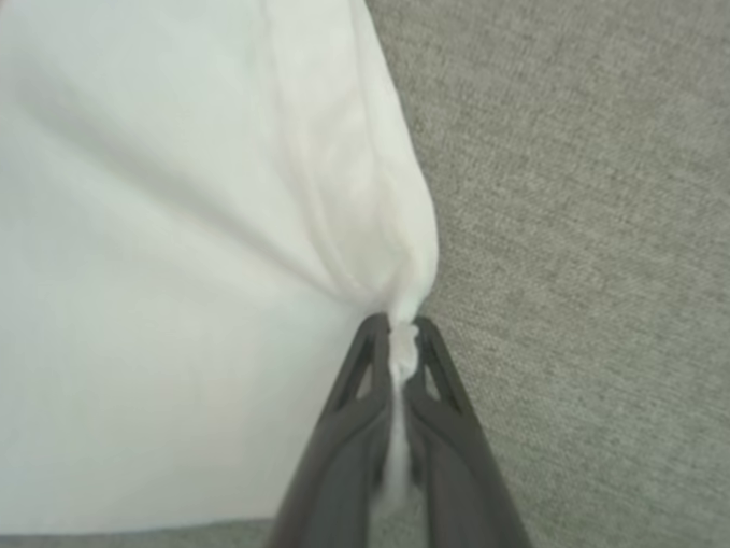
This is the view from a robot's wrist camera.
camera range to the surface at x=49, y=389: 11 cm
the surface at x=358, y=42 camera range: 11 cm
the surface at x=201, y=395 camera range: 11 cm
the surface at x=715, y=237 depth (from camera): 11 cm
